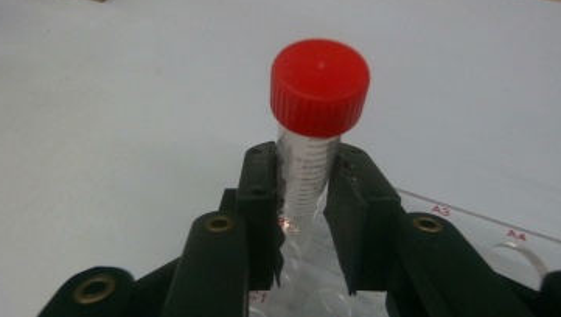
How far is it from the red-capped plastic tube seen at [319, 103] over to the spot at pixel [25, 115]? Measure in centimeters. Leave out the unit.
24.1
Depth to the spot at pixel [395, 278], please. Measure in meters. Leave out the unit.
0.076
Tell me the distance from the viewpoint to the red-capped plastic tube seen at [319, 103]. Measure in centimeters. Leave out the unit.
5.5
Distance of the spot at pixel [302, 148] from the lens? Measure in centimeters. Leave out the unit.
7.5
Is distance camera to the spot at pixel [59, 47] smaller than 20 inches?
Yes
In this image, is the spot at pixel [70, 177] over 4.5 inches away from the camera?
Yes
